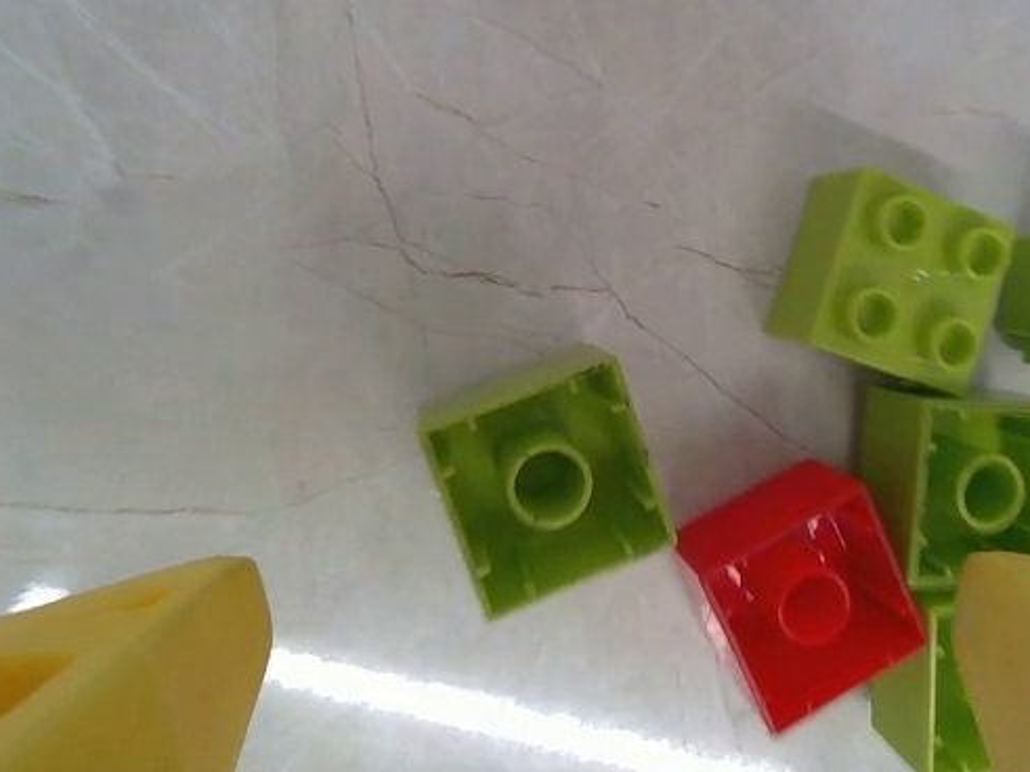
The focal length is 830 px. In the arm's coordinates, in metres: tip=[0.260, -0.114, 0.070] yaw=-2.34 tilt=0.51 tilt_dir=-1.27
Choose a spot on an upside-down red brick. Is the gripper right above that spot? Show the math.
Upside-down red brick: pixel (804, 590)
Where the gripper would land: (549, 514)
Gap right in the picture ≈ 0.043 m
Gap up in the picture ≈ -0.017 m
Picture right, in the arm's axes = (cos(yaw), sin(yaw)) = (cos(-2.34), sin(-2.34)) = (-0.696, -0.718)
Picture up, in the arm's axes = (-sin(yaw), cos(yaw)) = (0.718, -0.696)
Move = gap right × picture right + gap up × picture up = 0.043 × (-0.696, -0.718) + (-0.017) × (0.718, -0.696) = (-0.042, -0.019) m
New position = tip + move = (0.260, -0.114) + (-0.042, -0.019) = (0.218, -0.133) m
Length of the move = √((-0.042)² + (-0.019)²) = 0.046 m
Lined up (within 0.02 m)? 0.046 ≥ 0.02, so no
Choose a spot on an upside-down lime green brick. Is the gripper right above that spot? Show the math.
Upside-down lime green brick: pixel (548, 481)
Where the gripper would land: (549, 514)
Gap right in the picture ≈ 0.001 m
Gap up in the picture ≈ 0.004 m
Picture right, in the arm's axes = (cos(yaw), sin(yaw)) = (cos(-2.34), sin(-2.34)) = (-0.696, -0.718)
Picture up, in the arm's axes = (-sin(yaw), cos(yaw)) = (0.718, -0.696)
Move = gap right × picture right + gap up × picture up = 0.001 × (-0.696, -0.718) + 0.004 × (0.718, -0.696) = (0.002, -0.004) m
New position = tip + move = (0.260, -0.114) + (0.002, -0.004) = (0.262, -0.118) m
Length of the move = √(0.002² + (-0.004)²) = 0.004 m
Lined up (within 0.02 m)? 0.004 < 0.02, so yes
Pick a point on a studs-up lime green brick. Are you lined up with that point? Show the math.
Studs-up lime green brick: pixel (892, 282)
Where the gripper would land: (549, 514)
Gap right in the picture ≈ 0.059 m
Gap up in the picture ≈ 0.034 m
Picture right, in the arm's axes = (cos(yaw), sin(yaw)) = (cos(-2.34), sin(-2.34)) = (-0.696, -0.718)
Picture up, in the arm's axes = (-sin(yaw), cos(yaw)) = (0.718, -0.696)
Move = gap right × picture right + gap up × picture up = 0.059 × (-0.696, -0.718) + 0.034 × (0.718, -0.696) = (-0.017, -0.066) m
New position = tip + move = (0.260, -0.114) + (-0.017, -0.066) = (0.243, -0.180) m
Length of the move = √((-0.017)² + (-0.066)²) = 0.068 m
Lined up (within 0.02 m)? 0.068 ≥ 0.02, so no
